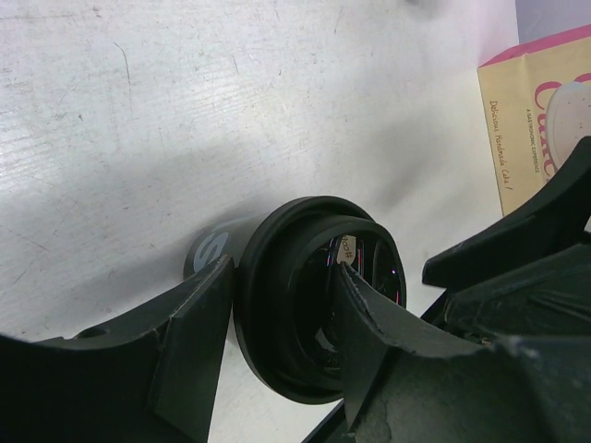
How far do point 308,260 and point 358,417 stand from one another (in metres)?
0.064

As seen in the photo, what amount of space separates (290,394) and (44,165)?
0.500ft

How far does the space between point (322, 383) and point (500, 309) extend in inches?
3.43

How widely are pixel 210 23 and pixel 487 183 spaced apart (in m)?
0.405

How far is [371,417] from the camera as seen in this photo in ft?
0.244

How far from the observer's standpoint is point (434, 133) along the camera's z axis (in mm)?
386

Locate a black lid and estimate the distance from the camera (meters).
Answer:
(295, 305), 0.136 meters

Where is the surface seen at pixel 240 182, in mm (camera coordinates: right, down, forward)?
(-35, -28, 238)

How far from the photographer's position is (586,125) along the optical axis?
1.285ft

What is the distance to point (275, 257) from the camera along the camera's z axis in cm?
14.1

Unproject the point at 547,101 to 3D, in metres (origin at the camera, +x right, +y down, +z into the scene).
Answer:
(0.287, -0.141, 0.406)

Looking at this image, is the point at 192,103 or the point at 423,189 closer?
the point at 192,103

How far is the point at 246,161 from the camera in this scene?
0.785 ft

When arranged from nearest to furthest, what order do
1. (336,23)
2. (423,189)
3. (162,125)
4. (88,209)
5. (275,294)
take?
(275,294)
(88,209)
(162,125)
(336,23)
(423,189)

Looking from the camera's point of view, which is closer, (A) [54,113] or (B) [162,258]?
(A) [54,113]

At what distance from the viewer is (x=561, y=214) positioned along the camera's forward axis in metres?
0.193

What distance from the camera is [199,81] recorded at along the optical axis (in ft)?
0.708

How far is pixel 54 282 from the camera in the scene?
0.174 m
